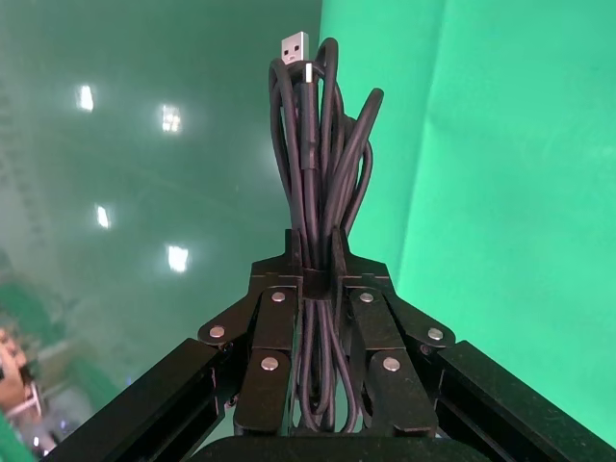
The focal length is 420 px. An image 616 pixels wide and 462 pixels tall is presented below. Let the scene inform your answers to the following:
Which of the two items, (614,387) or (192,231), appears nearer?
(614,387)

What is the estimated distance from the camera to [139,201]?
0.658m

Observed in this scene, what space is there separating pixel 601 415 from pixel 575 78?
0.276 metres

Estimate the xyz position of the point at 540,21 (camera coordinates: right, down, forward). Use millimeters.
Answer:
(160, -145, 294)

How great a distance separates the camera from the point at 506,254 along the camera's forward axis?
1.178 feet

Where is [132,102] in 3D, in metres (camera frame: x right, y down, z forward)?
(-0.249, -0.182, 0.584)

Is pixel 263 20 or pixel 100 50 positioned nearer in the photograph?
pixel 263 20

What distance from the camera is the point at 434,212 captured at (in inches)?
15.11

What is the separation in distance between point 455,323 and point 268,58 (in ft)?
1.067

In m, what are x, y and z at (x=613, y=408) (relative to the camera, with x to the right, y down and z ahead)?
(0.252, 0.147, 0.350)

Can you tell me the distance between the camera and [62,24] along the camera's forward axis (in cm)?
61.7

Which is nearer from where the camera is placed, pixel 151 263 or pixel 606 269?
pixel 606 269

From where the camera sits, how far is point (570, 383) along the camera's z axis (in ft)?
1.192

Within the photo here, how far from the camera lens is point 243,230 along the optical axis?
0.538 m

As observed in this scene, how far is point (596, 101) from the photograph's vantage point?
0.955 ft

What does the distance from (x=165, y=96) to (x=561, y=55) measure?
1.442 ft

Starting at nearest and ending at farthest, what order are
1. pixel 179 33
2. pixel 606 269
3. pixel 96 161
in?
pixel 606 269
pixel 179 33
pixel 96 161

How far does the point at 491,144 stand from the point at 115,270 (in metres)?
0.697

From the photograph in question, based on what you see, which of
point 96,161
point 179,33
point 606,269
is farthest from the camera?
point 96,161

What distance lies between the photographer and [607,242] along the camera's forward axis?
314 mm

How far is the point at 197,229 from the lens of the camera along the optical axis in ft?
1.949

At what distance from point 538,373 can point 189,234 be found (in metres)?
0.461

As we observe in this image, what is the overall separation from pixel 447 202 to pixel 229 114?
265 millimetres
